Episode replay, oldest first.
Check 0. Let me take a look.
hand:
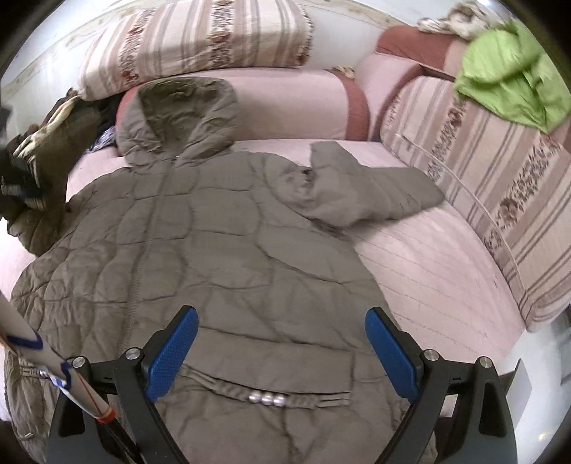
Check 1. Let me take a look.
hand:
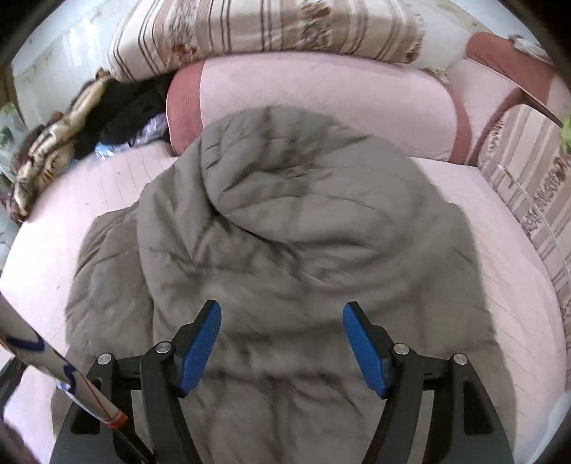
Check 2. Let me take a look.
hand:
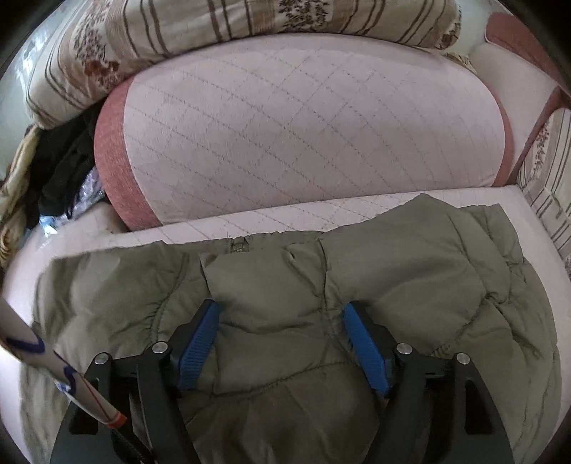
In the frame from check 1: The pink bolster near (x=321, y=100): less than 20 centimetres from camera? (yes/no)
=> no
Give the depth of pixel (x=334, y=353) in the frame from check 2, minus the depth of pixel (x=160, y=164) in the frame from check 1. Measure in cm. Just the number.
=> -29.1
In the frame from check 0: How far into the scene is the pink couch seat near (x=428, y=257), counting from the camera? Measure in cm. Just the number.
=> 31.0
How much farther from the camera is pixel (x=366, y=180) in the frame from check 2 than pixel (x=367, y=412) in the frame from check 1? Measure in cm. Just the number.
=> 12.8
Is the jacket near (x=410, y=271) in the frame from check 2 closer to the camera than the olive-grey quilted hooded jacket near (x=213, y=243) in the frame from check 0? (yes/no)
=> yes
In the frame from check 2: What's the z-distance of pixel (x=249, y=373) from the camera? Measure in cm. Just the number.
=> 9.7
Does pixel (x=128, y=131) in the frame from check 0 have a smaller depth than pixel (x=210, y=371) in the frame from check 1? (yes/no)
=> no
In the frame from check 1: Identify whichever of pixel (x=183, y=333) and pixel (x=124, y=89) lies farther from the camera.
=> pixel (x=124, y=89)
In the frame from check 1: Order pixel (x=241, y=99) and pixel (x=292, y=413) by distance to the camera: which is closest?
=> pixel (x=292, y=413)
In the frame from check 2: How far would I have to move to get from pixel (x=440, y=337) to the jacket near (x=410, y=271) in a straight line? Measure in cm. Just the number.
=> 4.3
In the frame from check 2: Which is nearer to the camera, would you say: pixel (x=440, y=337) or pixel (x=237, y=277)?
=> pixel (x=440, y=337)
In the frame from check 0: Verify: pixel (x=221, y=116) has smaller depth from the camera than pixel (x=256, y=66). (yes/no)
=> yes
